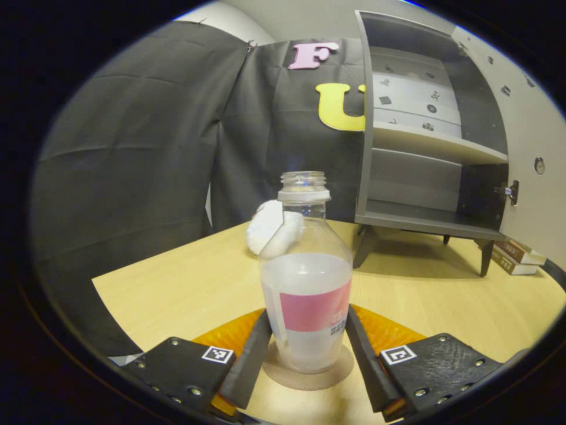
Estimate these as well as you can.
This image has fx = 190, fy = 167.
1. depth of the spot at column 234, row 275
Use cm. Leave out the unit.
35.9
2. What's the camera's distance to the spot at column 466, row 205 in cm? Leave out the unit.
38.3
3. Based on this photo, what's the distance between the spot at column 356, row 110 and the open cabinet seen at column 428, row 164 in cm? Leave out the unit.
47.6
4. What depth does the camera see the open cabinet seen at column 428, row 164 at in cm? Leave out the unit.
45.3
